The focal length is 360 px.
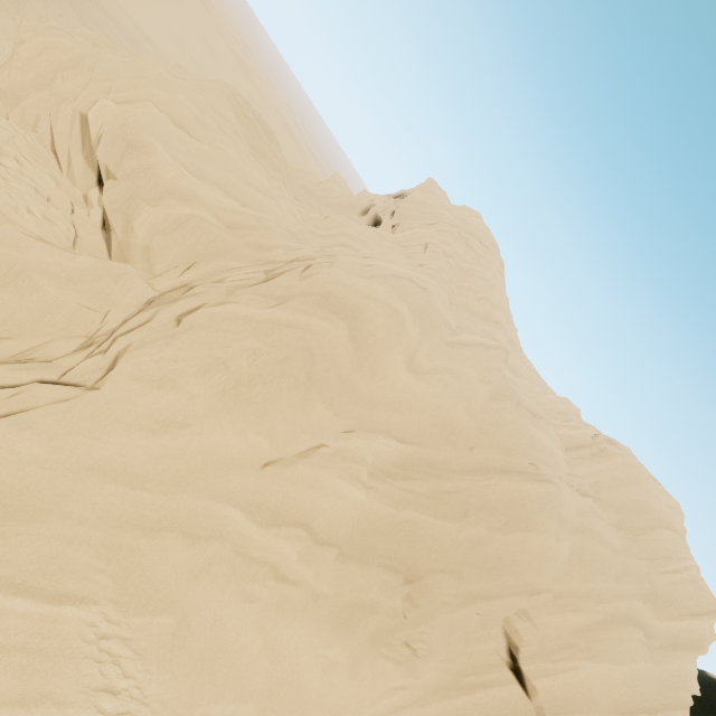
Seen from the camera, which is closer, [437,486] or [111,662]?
[111,662]

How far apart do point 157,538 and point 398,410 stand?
6374 mm

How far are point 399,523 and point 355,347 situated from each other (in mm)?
4740

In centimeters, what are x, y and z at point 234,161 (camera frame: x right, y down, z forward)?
(-450, -715, 1303)

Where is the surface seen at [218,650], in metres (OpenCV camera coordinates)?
(-2.63, 5.52, 6.75)

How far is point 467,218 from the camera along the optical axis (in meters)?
23.7

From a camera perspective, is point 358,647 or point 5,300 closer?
point 358,647

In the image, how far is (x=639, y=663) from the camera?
1138 centimetres

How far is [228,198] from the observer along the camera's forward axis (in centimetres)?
1189

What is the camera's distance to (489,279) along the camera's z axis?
19.3 meters

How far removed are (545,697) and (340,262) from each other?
46.4ft

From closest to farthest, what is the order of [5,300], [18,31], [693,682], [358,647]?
1. [358,647]
2. [5,300]
3. [693,682]
4. [18,31]

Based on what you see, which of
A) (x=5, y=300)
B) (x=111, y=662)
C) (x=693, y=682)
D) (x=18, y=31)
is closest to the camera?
(x=111, y=662)

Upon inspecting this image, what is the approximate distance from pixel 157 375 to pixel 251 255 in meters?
5.62

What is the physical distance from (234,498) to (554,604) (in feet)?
36.4

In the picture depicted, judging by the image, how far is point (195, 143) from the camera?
40.1ft

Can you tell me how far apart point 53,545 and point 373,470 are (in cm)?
637

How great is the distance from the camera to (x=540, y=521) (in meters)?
10.7

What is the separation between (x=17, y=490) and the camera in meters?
5.83

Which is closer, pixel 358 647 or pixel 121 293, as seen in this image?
pixel 358 647

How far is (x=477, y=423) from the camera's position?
1157 centimetres

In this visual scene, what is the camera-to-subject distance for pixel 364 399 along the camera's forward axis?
32.3 feet

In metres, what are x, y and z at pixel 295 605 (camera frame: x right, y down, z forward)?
(-1.35, 5.40, 7.80)
